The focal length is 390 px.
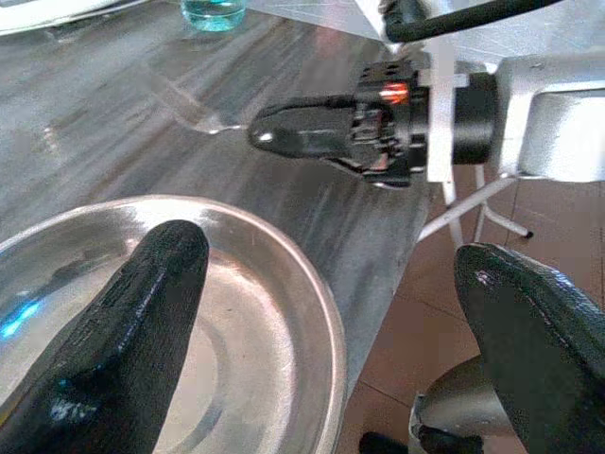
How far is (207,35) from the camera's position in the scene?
0.40m

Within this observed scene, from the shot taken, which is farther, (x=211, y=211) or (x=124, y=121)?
(x=124, y=121)

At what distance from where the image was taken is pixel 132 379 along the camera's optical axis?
6.3 centimetres

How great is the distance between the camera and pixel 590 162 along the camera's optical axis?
0.17 metres

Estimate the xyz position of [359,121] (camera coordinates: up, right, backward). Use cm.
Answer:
(5.3, 2.7, -19.3)

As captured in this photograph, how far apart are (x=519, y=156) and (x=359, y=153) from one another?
7.6 centimetres

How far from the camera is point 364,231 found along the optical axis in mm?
225

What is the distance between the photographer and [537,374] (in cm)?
6.9

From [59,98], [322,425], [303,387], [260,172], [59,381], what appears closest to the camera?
[59,381]

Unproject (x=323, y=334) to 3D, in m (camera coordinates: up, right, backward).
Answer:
(-0.044, 0.007, -0.156)

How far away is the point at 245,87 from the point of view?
33.2 centimetres

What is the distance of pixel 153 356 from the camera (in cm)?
6.9

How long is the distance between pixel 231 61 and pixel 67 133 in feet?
0.53

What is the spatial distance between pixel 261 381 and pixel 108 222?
104mm

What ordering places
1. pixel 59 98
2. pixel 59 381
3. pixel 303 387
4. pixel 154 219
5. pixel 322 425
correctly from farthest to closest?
pixel 59 98, pixel 154 219, pixel 303 387, pixel 322 425, pixel 59 381

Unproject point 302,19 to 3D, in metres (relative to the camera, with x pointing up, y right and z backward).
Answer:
(0.245, -0.006, -0.453)

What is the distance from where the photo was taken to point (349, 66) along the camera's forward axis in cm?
37.1

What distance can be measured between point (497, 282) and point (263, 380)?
109 millimetres

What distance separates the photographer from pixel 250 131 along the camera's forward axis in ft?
0.77

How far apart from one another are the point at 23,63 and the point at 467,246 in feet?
1.34

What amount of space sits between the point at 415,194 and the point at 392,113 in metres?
0.07

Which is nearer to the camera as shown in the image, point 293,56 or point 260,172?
point 260,172
